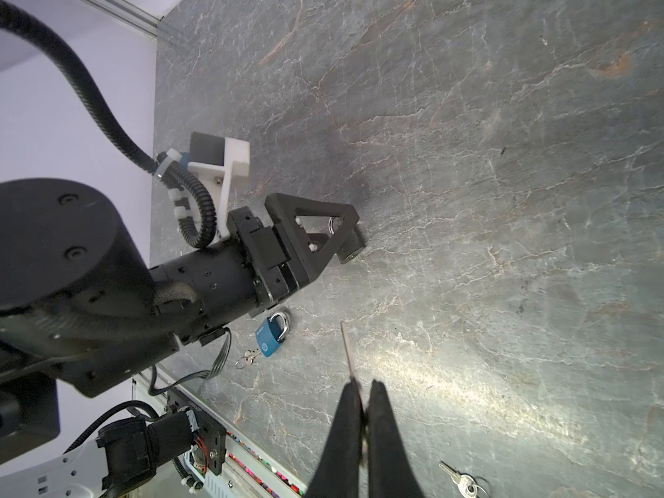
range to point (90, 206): 13.5 cm
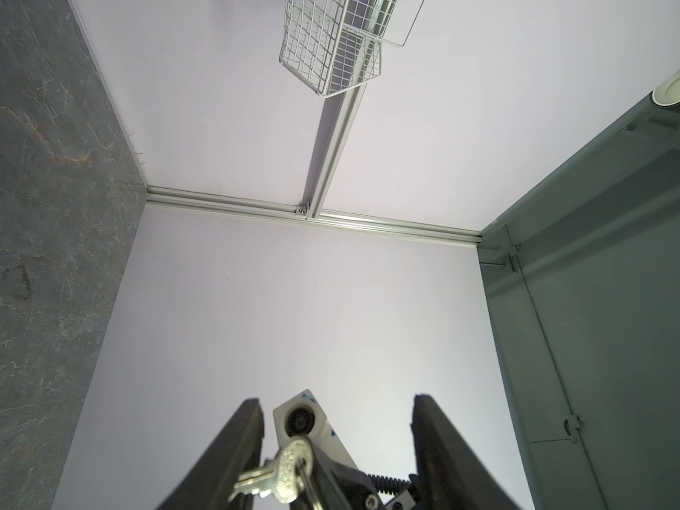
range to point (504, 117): 56.5 cm
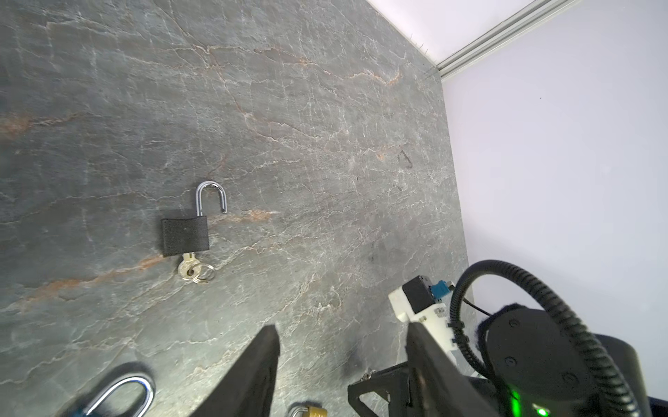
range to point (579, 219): 47.9 cm
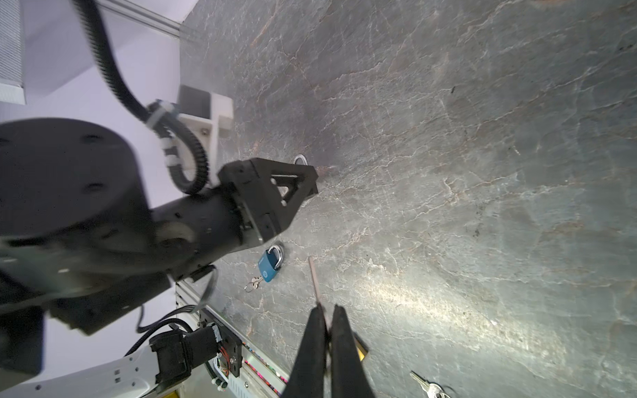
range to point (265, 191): 20.3 cm
